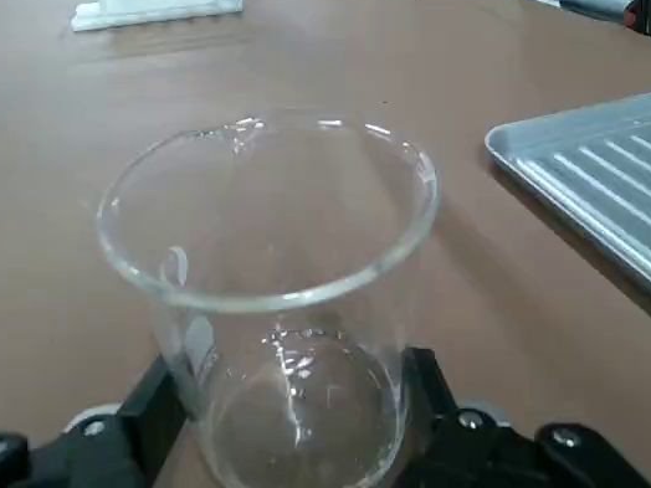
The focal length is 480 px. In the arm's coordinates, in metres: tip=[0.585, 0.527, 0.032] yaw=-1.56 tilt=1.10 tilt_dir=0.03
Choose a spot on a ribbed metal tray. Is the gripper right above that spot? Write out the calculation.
Ribbed metal tray: at (630, 168)
Going straight down, the gripper lands at: (305, 397)
Error right in the image: about 0.186 m
Error up in the image: about 0.141 m
Image right, in the arm's axes = (cos(yaw), sin(yaw)) = (cos(-1.56), sin(-1.56)) = (0.011, -1.000)
Image up, in the arm's axes = (-sin(yaw), cos(yaw)) = (1.000, 0.011)
Move = error right * image right + error up * image up = 0.186 * (0.011, -1.000) + 0.141 * (1.000, 0.011) = (0.143, -0.184) m
Goal = tip + move = (0.585, 0.527) + (0.143, -0.184) = (0.728, 0.343) m
Distance to move = sqrt(0.143^2 + (-0.184)^2) = 0.233 m
Lined up (within 0.02 m)? 0.233 >= 0.02, so no
